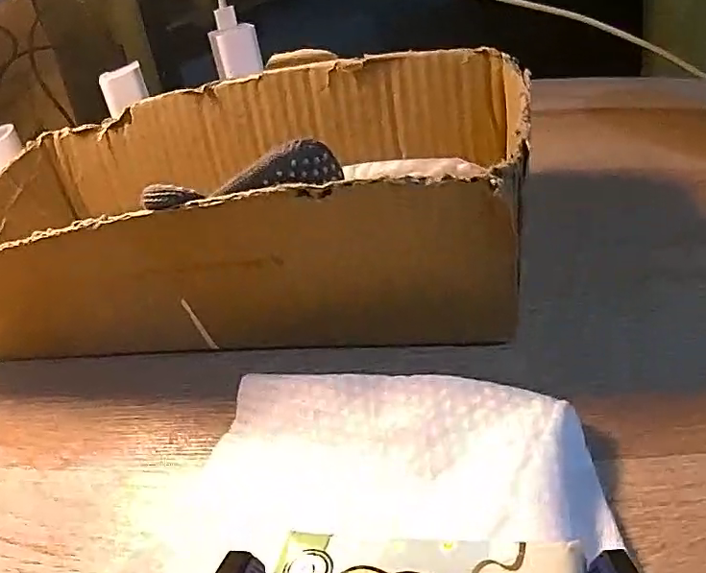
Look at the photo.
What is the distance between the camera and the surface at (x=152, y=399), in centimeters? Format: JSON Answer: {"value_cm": 20.8}
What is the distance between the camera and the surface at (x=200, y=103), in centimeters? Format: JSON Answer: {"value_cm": 28.5}
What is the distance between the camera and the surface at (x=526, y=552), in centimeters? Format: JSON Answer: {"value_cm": 9.7}
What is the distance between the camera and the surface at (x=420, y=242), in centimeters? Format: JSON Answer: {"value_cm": 16.6}
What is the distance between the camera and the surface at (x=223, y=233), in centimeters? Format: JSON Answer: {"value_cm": 17.4}
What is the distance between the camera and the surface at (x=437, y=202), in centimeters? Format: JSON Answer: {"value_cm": 15.6}
